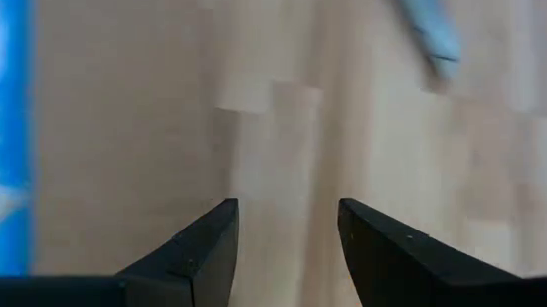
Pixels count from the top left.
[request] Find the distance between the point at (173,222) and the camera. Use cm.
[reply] Around 25.2 centimetres.
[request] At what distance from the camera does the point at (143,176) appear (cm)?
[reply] The camera is 25.6 centimetres from the point at (143,176).
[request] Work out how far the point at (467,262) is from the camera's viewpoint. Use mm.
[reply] That's 64 millimetres.
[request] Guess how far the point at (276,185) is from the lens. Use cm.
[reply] The point at (276,185) sits about 26.5 centimetres away.
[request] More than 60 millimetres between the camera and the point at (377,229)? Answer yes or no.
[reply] yes
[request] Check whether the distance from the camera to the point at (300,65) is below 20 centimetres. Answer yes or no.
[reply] no
